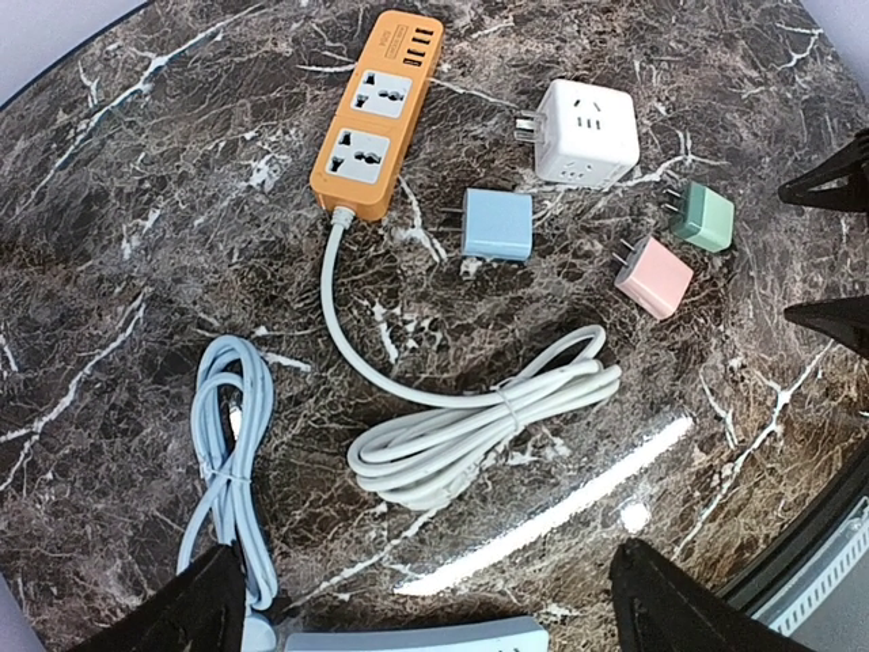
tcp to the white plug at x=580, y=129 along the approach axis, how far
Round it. Roughly 0.22 m ahead of the tips.
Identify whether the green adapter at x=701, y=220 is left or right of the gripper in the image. Right, I think.
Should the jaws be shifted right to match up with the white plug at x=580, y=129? Yes.
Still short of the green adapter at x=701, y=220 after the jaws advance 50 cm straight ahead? No.
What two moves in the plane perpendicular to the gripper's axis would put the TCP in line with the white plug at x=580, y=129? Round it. It's 0.09 m to the right and 0.09 m up in the gripper's frame.
